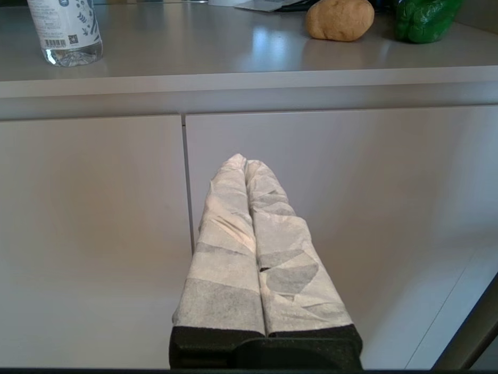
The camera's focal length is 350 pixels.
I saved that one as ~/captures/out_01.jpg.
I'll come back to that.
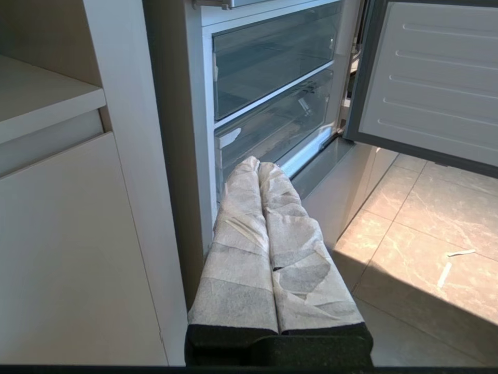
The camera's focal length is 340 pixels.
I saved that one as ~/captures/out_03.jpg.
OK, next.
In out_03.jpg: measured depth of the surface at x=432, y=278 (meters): 1.477
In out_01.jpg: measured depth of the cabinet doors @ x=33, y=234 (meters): 0.459
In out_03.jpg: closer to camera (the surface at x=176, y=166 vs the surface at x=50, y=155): surface at x=50, y=155
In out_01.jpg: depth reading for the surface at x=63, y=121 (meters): 0.366
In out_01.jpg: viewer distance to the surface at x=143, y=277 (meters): 0.533
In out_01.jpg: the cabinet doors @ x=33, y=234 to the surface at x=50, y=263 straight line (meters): 0.060
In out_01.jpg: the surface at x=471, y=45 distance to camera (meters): 0.481
